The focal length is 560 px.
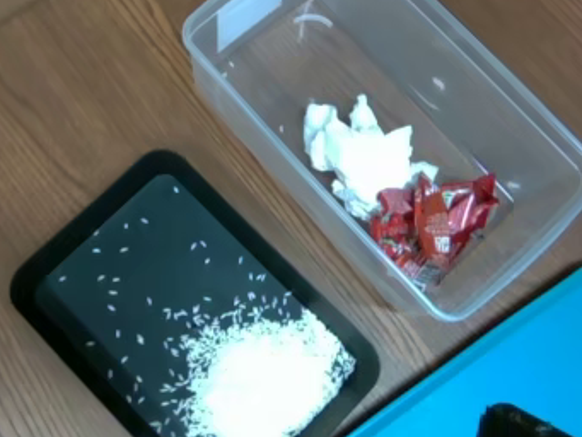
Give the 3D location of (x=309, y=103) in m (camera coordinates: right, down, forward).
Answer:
(0.016, -0.111, 0.546)

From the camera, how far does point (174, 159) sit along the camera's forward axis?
1.658 feet

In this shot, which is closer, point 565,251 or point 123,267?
point 123,267

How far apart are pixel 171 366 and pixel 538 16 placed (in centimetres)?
51.1

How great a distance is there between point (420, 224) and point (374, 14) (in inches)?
7.82

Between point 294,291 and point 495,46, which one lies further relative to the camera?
point 495,46

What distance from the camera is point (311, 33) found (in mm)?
564

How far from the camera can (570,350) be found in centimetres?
52.8

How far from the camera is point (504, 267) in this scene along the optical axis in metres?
0.441

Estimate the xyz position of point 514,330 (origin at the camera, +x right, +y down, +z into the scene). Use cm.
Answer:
(19.6, 10.0, 52.1)

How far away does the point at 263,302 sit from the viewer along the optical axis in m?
0.491

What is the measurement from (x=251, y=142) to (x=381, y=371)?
0.231 m

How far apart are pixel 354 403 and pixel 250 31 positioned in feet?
1.166

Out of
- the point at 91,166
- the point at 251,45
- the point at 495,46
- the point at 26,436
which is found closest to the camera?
the point at 26,436

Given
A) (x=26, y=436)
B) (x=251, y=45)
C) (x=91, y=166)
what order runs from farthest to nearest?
(x=251, y=45) → (x=91, y=166) → (x=26, y=436)

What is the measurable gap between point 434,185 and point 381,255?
0.400 feet

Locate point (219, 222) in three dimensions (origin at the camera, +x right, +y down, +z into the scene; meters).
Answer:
(-0.066, 0.004, 0.501)

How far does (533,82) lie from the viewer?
1.944 feet

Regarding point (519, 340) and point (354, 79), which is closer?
point (519, 340)

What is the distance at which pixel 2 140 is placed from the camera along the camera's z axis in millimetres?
488

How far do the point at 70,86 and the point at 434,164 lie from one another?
35.6 cm

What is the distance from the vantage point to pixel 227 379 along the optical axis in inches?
18.52

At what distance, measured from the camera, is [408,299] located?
0.450 meters
